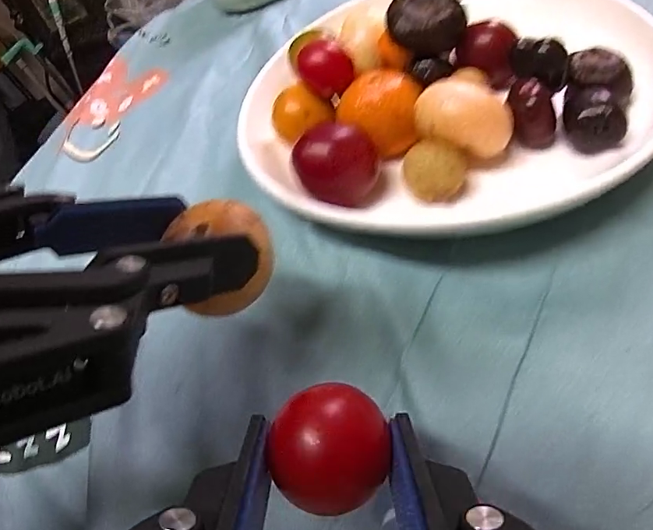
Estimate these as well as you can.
pixel (337, 392) z distance from camera = 0.110 metres
pixel (336, 260) distance to camera = 0.223 metres
pixel (118, 178) depth (from camera) = 0.345 metres
